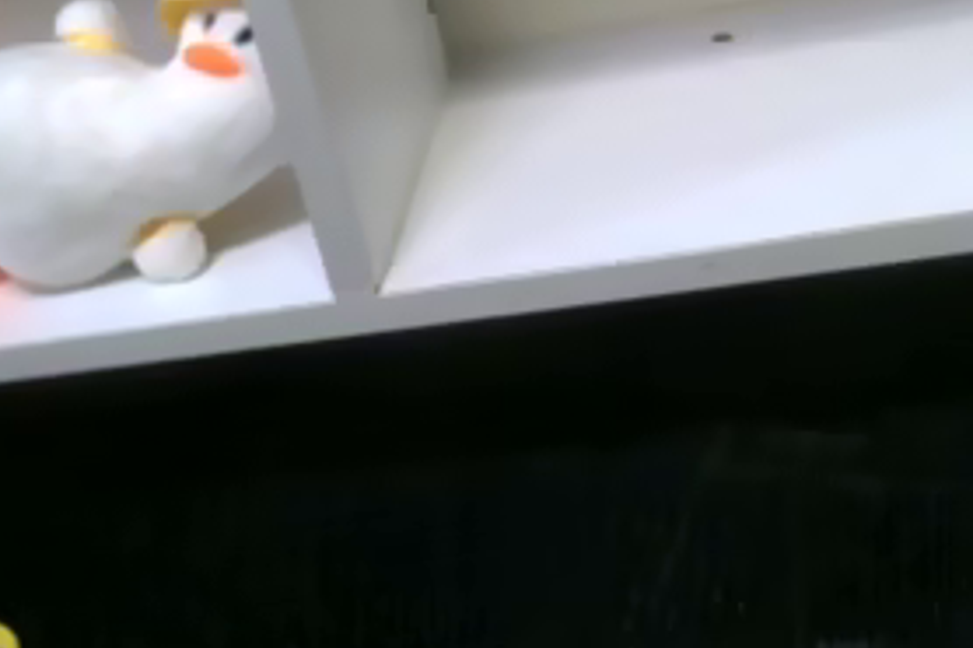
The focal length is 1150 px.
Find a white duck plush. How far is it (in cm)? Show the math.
Pixel: (103, 148)
Endpoints: (21, 48), (63, 286)
Span in the image = √((63 - 21)² + (286 - 48)²) = 242 px
Physical span ≈ 7.4 cm
Distance from the camera = focal length × physical span / span in the image = 1150 × 7.4 / 242 = 35.2 cm
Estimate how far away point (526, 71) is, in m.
0.455
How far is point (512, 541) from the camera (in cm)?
35.0
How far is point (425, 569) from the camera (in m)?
0.347
